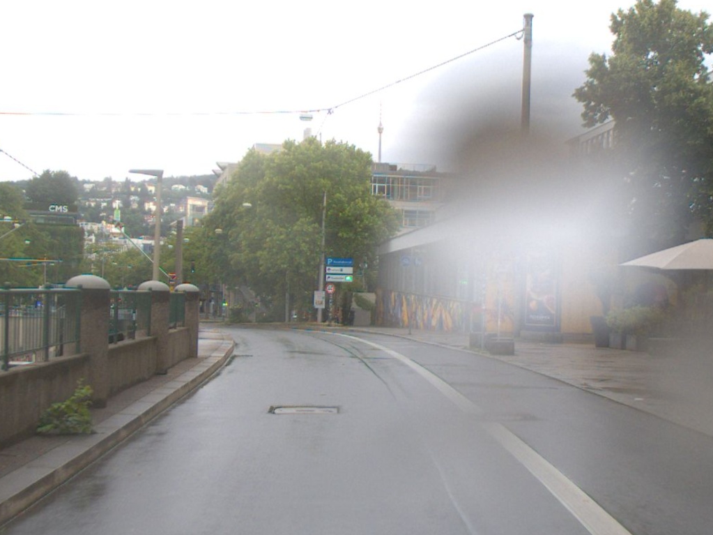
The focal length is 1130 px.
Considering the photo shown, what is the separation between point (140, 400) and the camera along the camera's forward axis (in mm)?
13969

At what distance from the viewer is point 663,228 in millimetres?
38081

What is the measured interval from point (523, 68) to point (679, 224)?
8.09 meters

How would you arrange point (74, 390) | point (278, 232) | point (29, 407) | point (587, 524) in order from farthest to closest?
point (278, 232) → point (74, 390) → point (29, 407) → point (587, 524)

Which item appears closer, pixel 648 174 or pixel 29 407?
pixel 29 407

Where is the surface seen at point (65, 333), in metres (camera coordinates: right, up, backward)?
(-3.00, -0.66, -11.77)

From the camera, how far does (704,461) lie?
9645mm

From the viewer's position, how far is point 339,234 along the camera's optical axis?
79872mm

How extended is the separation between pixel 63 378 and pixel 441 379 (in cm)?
876

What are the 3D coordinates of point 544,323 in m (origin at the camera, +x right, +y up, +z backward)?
(6.56, -1.85, -38.91)

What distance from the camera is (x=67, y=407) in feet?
34.7

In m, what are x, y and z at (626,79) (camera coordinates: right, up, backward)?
(9.14, 6.06, -37.87)

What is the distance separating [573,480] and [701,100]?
30.1 metres

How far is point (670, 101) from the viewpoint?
3708 cm

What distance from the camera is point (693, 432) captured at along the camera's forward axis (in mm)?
11693

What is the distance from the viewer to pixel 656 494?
820 centimetres

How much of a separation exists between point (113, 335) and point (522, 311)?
92.2ft

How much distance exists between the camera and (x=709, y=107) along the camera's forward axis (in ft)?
120

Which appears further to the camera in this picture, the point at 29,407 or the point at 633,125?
the point at 633,125

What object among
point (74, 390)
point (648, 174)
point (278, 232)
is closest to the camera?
point (74, 390)

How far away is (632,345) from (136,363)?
711 inches

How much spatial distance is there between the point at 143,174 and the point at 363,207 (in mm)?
60409

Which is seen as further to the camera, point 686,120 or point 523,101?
point 523,101
